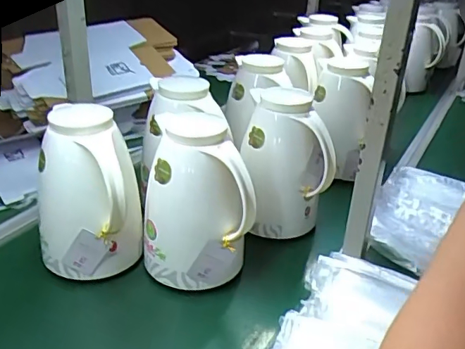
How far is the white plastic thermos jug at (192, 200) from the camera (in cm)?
74.7
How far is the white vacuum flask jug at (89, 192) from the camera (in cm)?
74.1
